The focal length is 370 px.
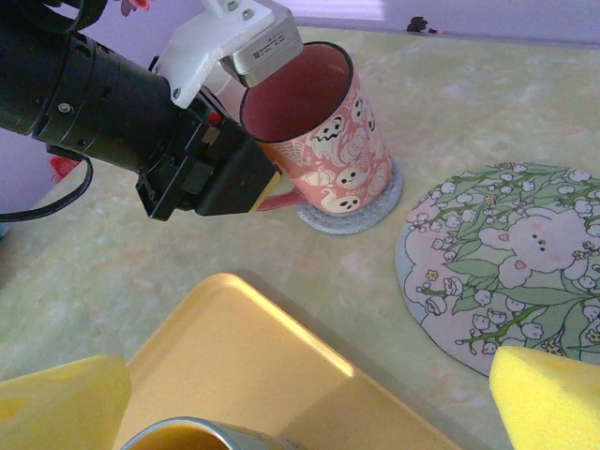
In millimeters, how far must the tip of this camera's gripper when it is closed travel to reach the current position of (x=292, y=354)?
195

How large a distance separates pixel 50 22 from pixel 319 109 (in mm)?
186

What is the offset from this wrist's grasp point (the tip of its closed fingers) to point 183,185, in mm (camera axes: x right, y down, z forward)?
(-66, -58, 103)

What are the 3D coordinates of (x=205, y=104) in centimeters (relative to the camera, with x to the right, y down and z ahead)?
(-5.3, -6.7, 20.0)

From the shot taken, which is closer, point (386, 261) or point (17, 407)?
point (17, 407)

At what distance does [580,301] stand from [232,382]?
25.0 centimetres

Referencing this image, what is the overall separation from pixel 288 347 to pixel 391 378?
3.15 inches

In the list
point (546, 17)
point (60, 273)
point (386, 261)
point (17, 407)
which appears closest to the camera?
point (17, 407)

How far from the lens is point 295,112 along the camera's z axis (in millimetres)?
298

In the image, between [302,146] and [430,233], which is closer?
[302,146]

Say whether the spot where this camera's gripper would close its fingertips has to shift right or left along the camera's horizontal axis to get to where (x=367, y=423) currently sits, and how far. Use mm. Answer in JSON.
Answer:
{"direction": "right", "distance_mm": 41}

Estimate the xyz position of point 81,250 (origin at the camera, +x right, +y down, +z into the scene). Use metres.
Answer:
(-0.270, 0.031, 0.441)

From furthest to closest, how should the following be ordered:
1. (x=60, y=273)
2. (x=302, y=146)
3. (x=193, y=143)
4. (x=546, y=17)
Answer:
(x=60, y=273) > (x=546, y=17) > (x=302, y=146) > (x=193, y=143)

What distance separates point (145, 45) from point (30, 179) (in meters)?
0.298

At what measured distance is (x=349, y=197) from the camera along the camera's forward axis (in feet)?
0.980

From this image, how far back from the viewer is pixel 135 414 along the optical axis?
293 mm

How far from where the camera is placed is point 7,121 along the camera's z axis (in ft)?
0.524

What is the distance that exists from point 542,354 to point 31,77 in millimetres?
206

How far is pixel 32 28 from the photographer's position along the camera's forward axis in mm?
153

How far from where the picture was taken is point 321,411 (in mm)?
249

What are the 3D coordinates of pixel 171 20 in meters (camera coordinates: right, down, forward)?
(-0.237, -0.370, 0.651)

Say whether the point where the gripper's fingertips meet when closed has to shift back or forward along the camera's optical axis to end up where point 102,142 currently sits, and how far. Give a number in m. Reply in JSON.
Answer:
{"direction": "forward", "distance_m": 0.091}

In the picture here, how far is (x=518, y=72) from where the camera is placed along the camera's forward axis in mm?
365

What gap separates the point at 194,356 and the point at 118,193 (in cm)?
28.0

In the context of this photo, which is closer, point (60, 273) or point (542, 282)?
point (542, 282)

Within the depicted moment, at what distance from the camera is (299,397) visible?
0.259 metres

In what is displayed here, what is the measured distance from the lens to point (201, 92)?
8.71 inches
